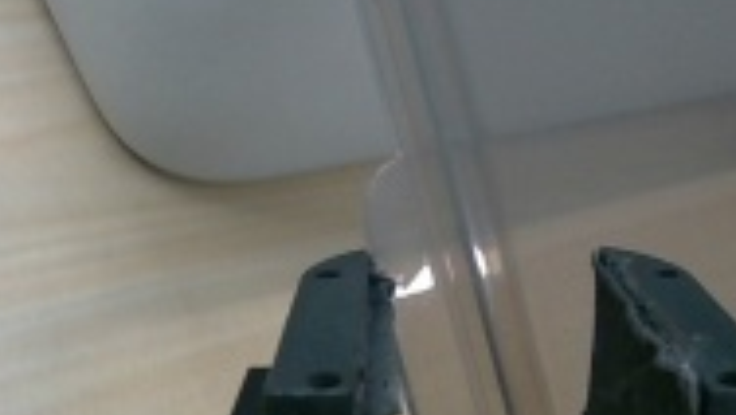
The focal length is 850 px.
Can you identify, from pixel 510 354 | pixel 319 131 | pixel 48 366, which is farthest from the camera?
pixel 319 131

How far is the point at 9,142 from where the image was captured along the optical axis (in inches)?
7.84

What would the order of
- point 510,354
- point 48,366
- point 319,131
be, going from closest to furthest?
1. point 510,354
2. point 48,366
3. point 319,131

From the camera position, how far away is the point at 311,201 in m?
0.223

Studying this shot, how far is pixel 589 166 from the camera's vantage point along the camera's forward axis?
14.7 cm

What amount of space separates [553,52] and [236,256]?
9.4 cm

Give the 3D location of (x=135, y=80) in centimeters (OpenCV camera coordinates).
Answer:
(-5.0, -2.7, 19.1)

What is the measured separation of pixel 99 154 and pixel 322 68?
2.37 inches

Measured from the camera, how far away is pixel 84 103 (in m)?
0.214

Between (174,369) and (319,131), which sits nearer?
(174,369)

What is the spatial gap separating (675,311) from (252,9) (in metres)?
0.107

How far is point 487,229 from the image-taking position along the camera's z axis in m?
0.092

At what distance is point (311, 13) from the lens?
0.169 m

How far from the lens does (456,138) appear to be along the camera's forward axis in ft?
0.310

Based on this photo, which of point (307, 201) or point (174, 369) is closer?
point (174, 369)

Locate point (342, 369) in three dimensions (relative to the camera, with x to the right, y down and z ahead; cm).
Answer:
(-0.2, 1.5, 7.7)

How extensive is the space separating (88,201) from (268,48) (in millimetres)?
57

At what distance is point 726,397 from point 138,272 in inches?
5.71

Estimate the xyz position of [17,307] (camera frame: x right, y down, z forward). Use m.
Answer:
(-0.070, 0.020, 0.175)

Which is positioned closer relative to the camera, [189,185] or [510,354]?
[510,354]

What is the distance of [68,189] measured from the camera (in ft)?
0.647

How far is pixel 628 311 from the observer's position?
8.9cm

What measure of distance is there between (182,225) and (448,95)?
120 millimetres
